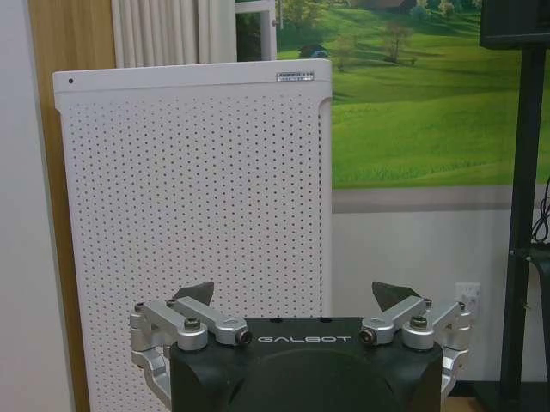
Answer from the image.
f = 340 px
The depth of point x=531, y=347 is 46.7 in.
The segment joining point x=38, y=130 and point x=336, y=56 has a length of 34.4 in.
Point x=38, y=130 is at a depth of 27.9 in.
